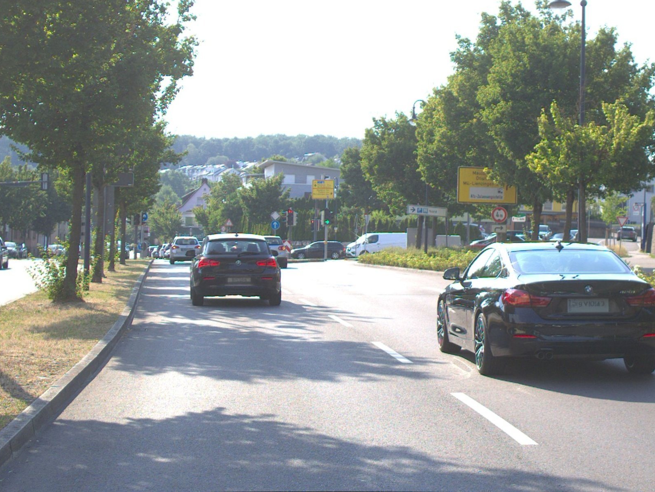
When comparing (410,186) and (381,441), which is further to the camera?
(410,186)

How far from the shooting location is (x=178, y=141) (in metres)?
48.2

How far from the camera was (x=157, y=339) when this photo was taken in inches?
763

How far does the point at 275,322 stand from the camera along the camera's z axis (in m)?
23.0

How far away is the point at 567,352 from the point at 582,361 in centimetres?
25

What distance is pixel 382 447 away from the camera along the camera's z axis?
982 centimetres

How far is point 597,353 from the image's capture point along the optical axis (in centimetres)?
1336

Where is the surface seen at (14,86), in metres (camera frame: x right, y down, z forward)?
(-3.12, -1.58, 13.98)

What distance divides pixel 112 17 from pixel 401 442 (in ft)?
18.8

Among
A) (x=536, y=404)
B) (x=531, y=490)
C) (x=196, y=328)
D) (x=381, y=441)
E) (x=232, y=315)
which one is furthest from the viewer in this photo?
(x=232, y=315)

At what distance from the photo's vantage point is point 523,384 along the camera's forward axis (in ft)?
45.7

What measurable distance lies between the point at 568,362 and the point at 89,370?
4665mm

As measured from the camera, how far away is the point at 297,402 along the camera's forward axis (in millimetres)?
12305

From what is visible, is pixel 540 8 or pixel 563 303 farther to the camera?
pixel 540 8

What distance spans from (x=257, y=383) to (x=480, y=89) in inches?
1309

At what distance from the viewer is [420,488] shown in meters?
8.24

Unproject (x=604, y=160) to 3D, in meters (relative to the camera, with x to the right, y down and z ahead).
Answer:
(5.31, -1.61, 26.86)

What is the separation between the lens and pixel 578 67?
35.5 metres

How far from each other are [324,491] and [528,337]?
5.50 metres

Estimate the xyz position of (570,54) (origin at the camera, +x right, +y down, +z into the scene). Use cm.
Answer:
(629, -490, 3628)

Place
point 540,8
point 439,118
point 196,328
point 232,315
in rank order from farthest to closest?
point 439,118, point 540,8, point 232,315, point 196,328

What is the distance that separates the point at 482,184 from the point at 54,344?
38.5m

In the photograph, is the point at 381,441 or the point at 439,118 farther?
the point at 439,118
